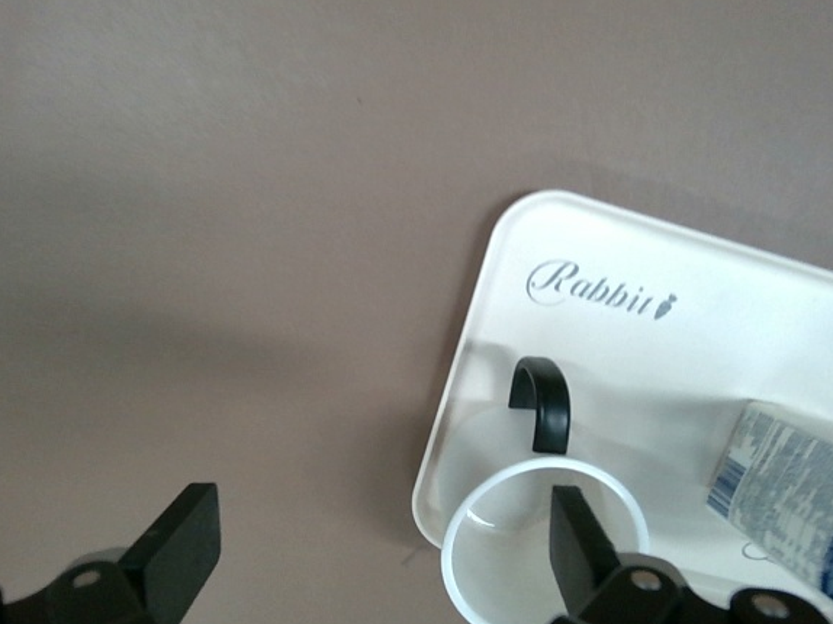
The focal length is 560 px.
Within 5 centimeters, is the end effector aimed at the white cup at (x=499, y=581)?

no

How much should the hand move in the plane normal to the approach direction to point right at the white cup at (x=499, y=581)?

5.2 centimeters to the right and 9.6 centimeters down

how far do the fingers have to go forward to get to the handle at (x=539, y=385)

10.2 centimeters

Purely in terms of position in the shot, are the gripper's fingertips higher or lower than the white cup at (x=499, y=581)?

higher

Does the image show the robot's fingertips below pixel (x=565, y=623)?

no

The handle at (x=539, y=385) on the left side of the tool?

no

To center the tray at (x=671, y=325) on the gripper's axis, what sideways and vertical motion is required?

15.7 centimeters to the right and 3.5 centimeters up

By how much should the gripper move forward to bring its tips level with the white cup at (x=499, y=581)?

12.4 centimeters

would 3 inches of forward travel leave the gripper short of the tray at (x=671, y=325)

yes

